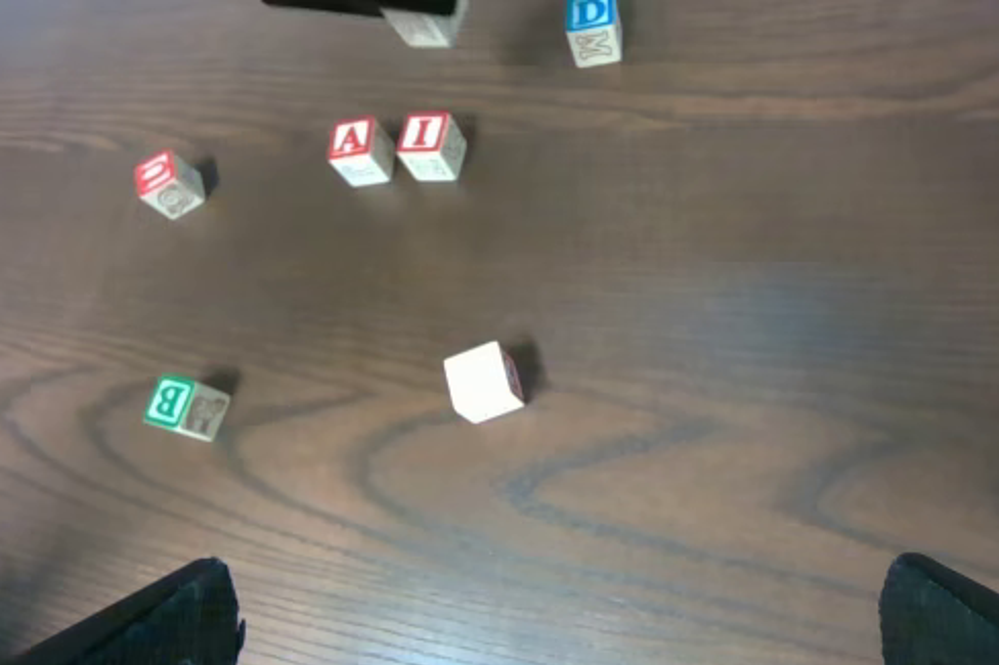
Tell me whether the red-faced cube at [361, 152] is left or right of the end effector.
left
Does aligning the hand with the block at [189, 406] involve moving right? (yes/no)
no
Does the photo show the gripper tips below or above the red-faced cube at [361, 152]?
below
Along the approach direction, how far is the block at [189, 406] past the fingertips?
about 26.8 cm
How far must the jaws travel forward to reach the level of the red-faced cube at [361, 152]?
about 35.9 cm
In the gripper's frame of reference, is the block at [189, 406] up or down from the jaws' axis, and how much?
11.1 cm down
